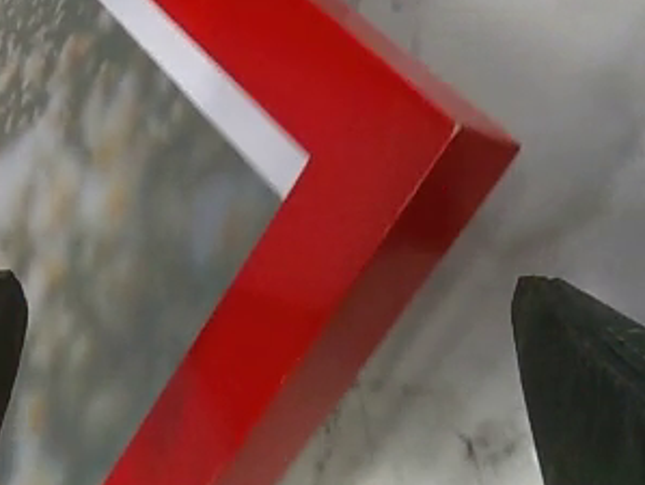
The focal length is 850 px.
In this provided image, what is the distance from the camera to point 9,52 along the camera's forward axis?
216 millimetres

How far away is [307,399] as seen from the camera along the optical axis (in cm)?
14.7

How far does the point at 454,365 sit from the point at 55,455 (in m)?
0.096

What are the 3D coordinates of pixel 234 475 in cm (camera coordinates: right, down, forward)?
(-1.5, 4.0, 14.8)

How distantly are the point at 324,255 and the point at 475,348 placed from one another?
0.198ft

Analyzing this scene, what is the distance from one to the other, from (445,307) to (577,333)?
60mm

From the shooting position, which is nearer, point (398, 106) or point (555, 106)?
point (398, 106)

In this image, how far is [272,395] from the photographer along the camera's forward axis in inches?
5.46

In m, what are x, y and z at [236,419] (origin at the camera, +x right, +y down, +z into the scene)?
(-0.015, 0.029, 0.143)

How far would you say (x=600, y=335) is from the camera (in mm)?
118

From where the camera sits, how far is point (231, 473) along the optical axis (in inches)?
5.77

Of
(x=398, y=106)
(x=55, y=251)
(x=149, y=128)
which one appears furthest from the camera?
(x=55, y=251)

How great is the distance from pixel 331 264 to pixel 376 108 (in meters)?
0.025

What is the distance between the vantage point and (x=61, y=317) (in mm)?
200

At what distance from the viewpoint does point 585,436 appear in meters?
0.124

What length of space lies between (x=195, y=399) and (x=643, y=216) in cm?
9.0

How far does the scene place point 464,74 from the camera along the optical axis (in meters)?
0.183

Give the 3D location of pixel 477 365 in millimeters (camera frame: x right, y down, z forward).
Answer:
(33, 26, 180)

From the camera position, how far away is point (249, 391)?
0.142 metres

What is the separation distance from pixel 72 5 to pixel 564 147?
0.120 metres

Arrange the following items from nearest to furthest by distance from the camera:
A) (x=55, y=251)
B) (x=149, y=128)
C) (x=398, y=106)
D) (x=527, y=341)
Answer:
(x=398, y=106)
(x=527, y=341)
(x=149, y=128)
(x=55, y=251)

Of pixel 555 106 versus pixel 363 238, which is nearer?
pixel 363 238

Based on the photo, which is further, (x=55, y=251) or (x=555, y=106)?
(x=55, y=251)
